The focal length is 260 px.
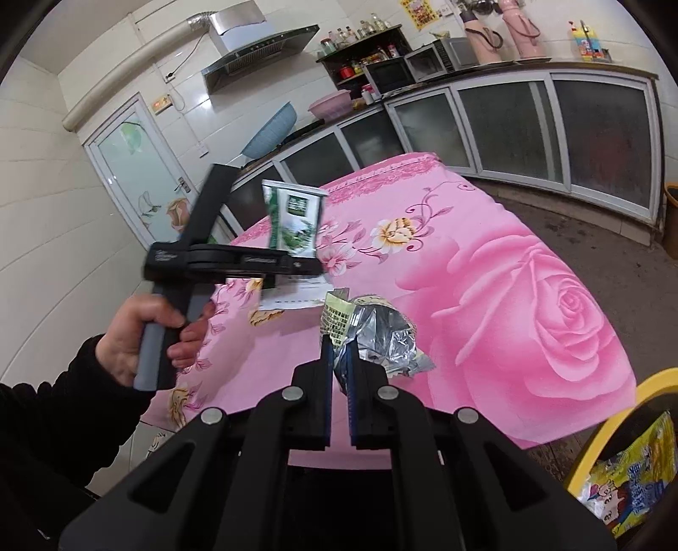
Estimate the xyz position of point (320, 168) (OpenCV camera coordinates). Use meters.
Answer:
(-0.128, -0.722, 1.641)

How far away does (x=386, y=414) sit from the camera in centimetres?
7.7

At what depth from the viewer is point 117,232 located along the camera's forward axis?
1.515m

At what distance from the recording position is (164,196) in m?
1.763

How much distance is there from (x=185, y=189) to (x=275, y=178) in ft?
3.005

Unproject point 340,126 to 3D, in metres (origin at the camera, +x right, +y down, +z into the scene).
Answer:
(0.006, -1.022, 1.571)

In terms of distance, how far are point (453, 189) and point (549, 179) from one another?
3.155ft

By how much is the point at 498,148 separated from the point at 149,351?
60.59 inches

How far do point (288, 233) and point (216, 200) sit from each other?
0.096m

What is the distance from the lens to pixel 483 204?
368 millimetres

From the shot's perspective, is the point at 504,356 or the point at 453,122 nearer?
the point at 504,356

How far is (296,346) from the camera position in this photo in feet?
1.006

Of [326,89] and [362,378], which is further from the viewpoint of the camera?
[326,89]

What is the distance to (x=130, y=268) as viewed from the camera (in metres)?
1.580

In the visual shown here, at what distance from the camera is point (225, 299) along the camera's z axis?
53.4 cm

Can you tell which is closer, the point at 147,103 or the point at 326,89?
the point at 147,103

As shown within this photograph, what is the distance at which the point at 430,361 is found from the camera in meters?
0.161
